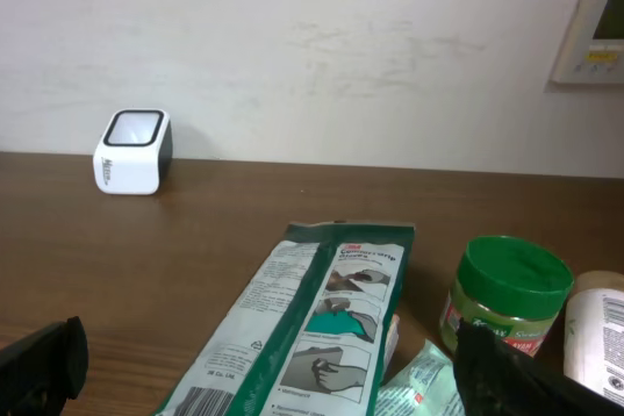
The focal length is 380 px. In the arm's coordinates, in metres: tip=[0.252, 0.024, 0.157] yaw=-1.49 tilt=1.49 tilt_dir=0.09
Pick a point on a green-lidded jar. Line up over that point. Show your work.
Green-lidded jar: at (513, 285)
Spot straight below the gripper: below the picture
Error right in the picture: about 0.161 m
Error up in the picture: about 0.121 m
Picture right, in the arm's axes = (cos(yaw), sin(yaw)) = (cos(-1.49), sin(-1.49)) = (0.081, -0.997)
Picture up, in the arm's axes = (-sin(yaw), cos(yaw)) = (0.997, 0.081)
Move = error right * picture right + error up * picture up = 0.161 * (0.081, -0.997) + 0.121 * (0.997, 0.081) = (0.134, -0.151) m
Goal = tip + move = (0.252, 0.024) + (0.134, -0.151) = (0.386, -0.127) m
Length of the move = sqrt(0.134^2 + (-0.151)^2) = 0.202 m
Lined up already (within 0.02 m)? 0.202 >= 0.02, so no
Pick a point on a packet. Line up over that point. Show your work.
Packet: at (288, 364)
Spot straight below the gripper: below the picture
Error right in the picture: about 0.016 m
Error up in the picture: about 0.103 m
Picture right, in the arm's axes = (cos(yaw), sin(yaw)) = (cos(-1.49), sin(-1.49)) = (0.081, -0.997)
Picture up, in the arm's axes = (-sin(yaw), cos(yaw)) = (0.997, 0.081)
Move = error right * picture right + error up * picture up = 0.016 * (0.081, -0.997) + 0.103 * (0.997, 0.081) = (0.104, -0.008) m
Goal = tip + move = (0.252, 0.024) + (0.104, -0.008) = (0.356, 0.016) m
Length of the move = sqrt(0.104^2 + (-0.008)^2) = 0.104 m
Lined up already (within 0.02 m)? 0.104 >= 0.02, so no
